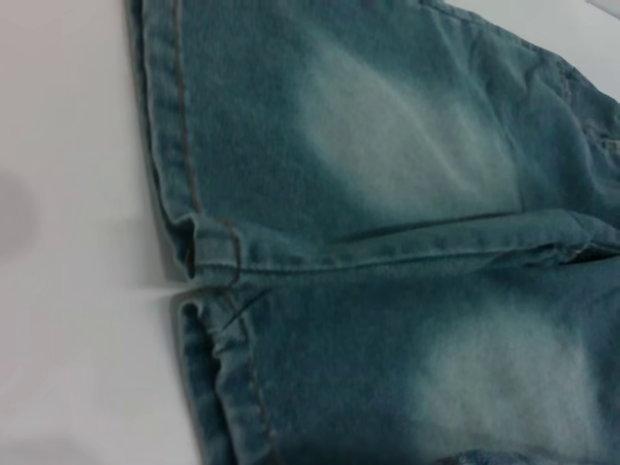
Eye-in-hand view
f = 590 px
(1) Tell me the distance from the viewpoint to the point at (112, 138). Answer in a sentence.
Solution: From the lens, the point at (112, 138) is about 211 millimeters away.
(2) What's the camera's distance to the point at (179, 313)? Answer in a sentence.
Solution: The point at (179, 313) appears at a camera distance of 191 millimeters.
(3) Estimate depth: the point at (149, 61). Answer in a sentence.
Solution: From the lens, the point at (149, 61) is about 232 millimeters away.
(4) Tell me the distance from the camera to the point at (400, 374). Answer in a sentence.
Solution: In this image, the depth of the point at (400, 374) is roughly 244 millimeters.
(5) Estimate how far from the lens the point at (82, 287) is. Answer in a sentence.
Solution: Looking through the camera, the point at (82, 287) is about 184 millimeters away.
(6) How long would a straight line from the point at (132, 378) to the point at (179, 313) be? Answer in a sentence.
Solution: Going straight from the point at (132, 378) to the point at (179, 313) covers 24 millimeters.
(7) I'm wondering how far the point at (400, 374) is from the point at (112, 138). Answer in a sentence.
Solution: The segment joining the point at (112, 138) and the point at (400, 374) has a length of 146 millimeters.
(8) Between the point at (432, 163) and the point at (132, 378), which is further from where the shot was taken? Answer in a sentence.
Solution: In terms of distance to the camera, between the point at (132, 378) and the point at (432, 163) the larger belongs to the point at (432, 163).
